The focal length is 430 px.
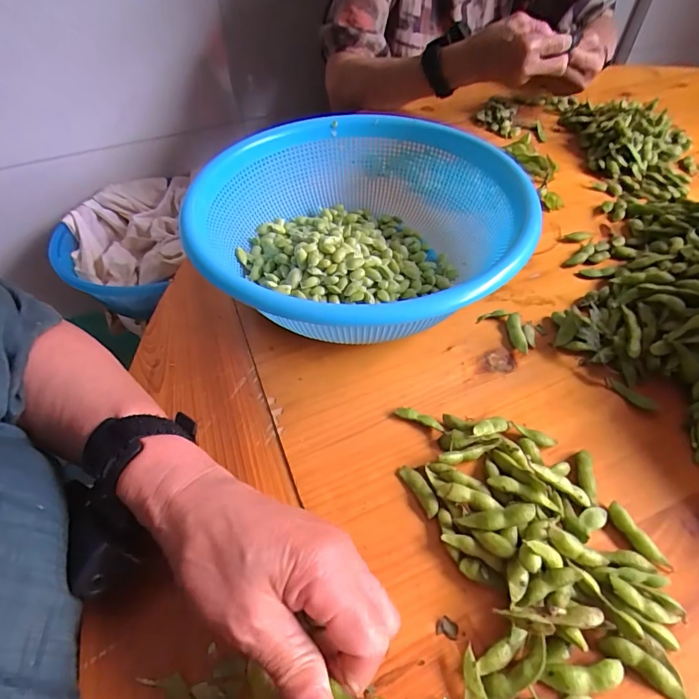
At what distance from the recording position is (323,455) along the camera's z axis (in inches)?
12.03

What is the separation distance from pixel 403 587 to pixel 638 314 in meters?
0.290

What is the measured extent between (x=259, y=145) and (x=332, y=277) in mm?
160

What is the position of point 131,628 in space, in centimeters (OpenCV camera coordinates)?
(-12.7, 16.3, 25.0)

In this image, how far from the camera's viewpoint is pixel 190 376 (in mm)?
356

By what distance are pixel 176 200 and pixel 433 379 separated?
33.23 inches

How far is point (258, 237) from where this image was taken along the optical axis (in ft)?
1.385

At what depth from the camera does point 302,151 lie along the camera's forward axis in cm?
43.6

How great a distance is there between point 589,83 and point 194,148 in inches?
34.26

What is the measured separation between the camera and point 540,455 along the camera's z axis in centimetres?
30.0

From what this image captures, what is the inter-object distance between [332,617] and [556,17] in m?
1.066

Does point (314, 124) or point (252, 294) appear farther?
point (314, 124)

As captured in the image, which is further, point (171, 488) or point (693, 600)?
point (693, 600)

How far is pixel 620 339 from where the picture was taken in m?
0.353

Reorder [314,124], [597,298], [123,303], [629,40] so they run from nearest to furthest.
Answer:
[597,298], [314,124], [123,303], [629,40]

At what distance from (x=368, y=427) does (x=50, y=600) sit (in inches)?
8.03

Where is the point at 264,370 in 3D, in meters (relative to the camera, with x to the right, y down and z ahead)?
(-0.070, 0.018, 0.355)

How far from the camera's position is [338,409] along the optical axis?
1.075ft

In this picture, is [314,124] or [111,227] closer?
[314,124]

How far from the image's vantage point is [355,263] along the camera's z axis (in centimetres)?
35.7

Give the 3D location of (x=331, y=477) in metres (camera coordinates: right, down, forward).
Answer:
(-0.012, 0.088, 0.295)

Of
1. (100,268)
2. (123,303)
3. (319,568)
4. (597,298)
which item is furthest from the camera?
(100,268)

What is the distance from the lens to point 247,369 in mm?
356
